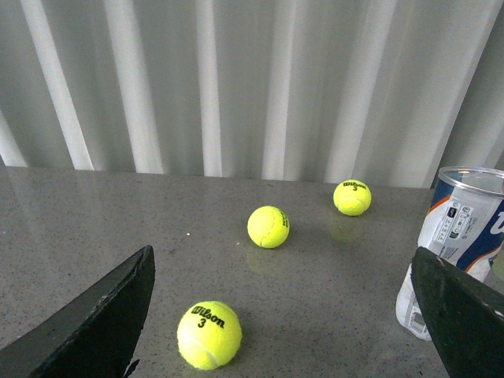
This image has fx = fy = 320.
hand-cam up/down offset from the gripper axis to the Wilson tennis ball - 20.7 cm down
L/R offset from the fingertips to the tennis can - 19.4 cm to the right
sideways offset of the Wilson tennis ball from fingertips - 5.1 cm to the left
